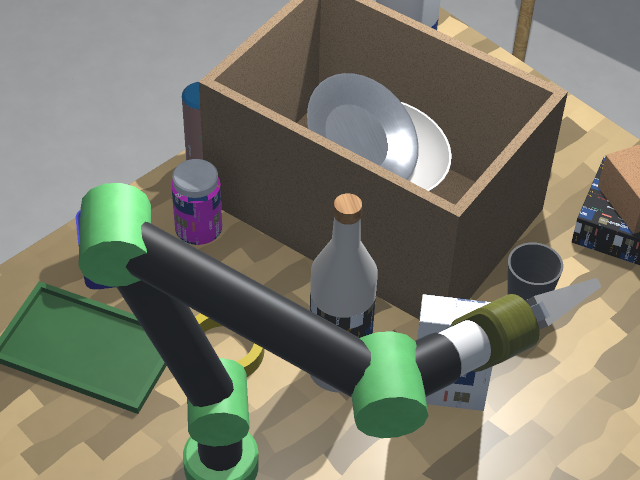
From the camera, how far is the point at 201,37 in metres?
3.07

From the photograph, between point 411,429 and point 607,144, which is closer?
point 411,429

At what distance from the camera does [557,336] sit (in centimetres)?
176.7

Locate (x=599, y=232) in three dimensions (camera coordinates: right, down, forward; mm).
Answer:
(367, -10, 1834)

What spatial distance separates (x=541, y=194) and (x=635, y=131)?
1.11m

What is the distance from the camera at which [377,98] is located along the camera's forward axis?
1.85 m

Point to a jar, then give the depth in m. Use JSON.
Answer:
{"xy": [197, 202], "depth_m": 1.782}

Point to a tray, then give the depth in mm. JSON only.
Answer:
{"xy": [82, 347], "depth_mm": 1735}

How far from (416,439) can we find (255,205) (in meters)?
0.39

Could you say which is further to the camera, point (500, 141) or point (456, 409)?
point (500, 141)

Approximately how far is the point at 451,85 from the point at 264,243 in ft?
1.06

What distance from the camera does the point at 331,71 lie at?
1969mm

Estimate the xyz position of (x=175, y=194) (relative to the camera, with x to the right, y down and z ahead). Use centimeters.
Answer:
(-18.5, -5.8, 179.0)

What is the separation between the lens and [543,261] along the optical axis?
69.31 inches

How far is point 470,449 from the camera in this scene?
165.5cm

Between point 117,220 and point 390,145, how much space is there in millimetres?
643

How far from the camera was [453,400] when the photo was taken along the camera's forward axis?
168.1cm

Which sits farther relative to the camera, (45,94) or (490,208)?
(45,94)

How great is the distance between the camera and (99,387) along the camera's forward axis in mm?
1697
